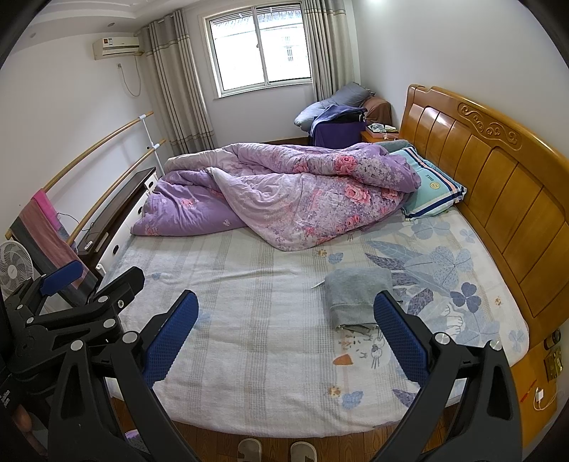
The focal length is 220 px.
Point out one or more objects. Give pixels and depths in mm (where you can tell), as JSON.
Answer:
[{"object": "glossy carved wooden headboard", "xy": [498, 185]}, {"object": "bright window", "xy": [260, 50]}, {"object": "striped white blanket", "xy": [256, 320], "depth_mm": 707}, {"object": "folded grey garment", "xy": [356, 295], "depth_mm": 650}, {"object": "quilted purple floral duvet", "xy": [302, 192], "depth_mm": 1011}, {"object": "teal striped pillow", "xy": [430, 188], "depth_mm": 952}]

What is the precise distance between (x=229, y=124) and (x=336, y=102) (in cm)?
160.4

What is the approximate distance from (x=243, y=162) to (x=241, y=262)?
82.5cm

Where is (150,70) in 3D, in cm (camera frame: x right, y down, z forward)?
(-197.9, -237.0, 209.0)

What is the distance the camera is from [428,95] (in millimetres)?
1024

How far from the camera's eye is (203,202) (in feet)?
3.79

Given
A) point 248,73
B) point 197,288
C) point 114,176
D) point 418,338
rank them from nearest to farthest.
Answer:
point 418,338 < point 197,288 < point 114,176 < point 248,73

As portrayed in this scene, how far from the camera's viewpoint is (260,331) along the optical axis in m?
0.68

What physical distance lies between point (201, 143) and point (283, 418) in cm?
342.5

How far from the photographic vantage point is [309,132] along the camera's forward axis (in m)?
2.28

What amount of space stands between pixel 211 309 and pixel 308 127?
217.9cm

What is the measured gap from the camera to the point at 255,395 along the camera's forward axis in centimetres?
50.9

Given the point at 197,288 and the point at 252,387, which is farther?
the point at 197,288

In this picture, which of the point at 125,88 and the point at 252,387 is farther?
the point at 125,88

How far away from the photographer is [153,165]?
8.251ft

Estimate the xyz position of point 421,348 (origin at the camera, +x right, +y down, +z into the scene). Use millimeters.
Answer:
(63, 54, 76)

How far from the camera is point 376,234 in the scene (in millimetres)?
929

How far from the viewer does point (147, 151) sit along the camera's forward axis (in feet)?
7.12
